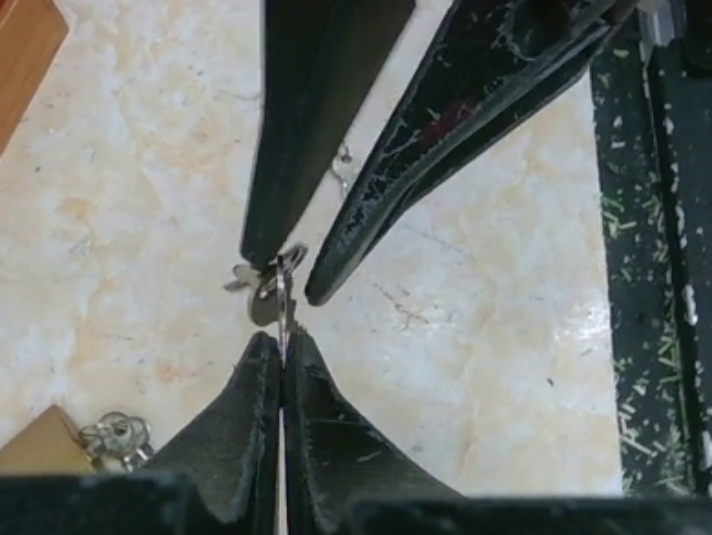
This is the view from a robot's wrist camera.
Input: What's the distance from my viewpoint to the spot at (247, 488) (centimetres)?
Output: 7.2 centimetres.
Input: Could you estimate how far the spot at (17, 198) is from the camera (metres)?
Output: 0.388 metres.
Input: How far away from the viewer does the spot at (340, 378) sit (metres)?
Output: 0.337 metres.
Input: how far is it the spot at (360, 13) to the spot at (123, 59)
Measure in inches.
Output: 13.6 inches.
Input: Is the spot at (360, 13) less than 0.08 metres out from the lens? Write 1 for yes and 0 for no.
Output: 0
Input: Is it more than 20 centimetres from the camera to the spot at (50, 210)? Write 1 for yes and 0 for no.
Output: 1
